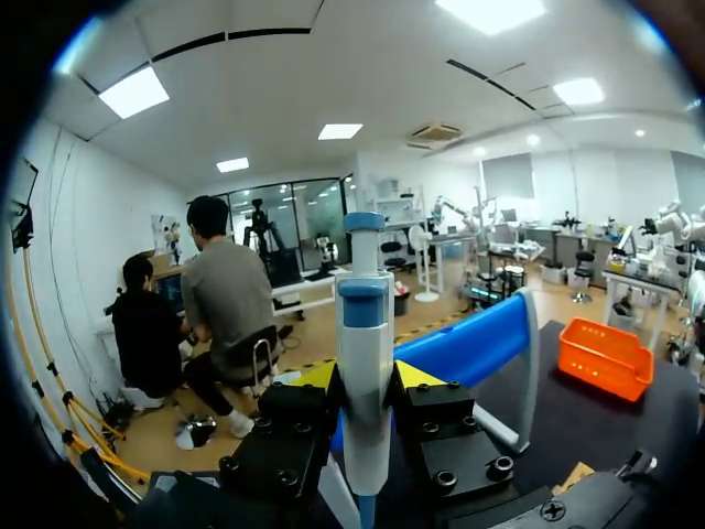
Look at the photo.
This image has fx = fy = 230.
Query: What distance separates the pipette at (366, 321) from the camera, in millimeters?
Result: ~84 millimeters
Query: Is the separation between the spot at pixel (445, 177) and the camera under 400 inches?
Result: yes
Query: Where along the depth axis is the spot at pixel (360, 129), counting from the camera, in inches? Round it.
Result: ~127 inches
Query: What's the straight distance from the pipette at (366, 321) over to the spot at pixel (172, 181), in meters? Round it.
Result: ~5.29 meters
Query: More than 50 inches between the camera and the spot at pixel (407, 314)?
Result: yes
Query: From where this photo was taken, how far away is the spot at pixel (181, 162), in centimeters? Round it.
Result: ~263 centimeters
